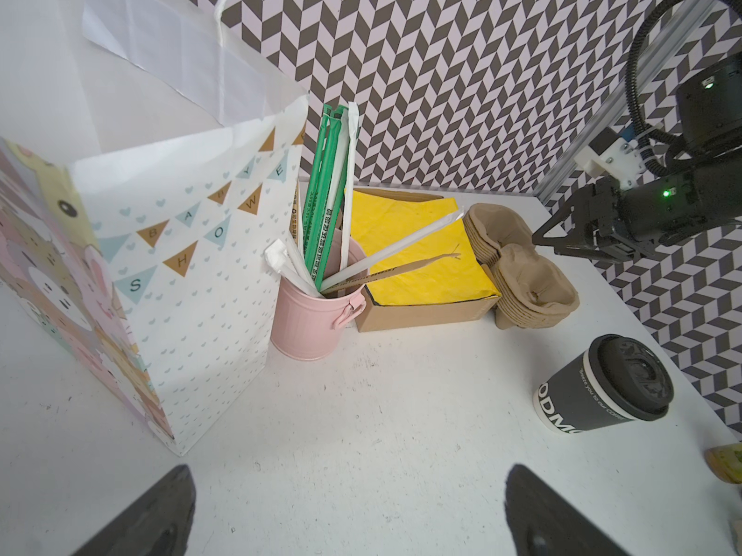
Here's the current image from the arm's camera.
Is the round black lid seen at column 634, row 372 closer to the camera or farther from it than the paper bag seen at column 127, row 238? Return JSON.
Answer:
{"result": "farther"}
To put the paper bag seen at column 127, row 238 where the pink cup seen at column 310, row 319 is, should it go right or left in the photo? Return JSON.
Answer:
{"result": "right"}
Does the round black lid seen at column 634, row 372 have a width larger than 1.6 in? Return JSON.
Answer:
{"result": true}
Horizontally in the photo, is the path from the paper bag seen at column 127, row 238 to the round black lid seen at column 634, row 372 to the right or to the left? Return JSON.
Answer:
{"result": "right"}
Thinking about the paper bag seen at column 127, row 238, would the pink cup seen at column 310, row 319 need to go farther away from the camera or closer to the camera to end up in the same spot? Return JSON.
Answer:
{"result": "closer"}
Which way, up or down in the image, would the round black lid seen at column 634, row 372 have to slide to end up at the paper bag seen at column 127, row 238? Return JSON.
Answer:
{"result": "up"}
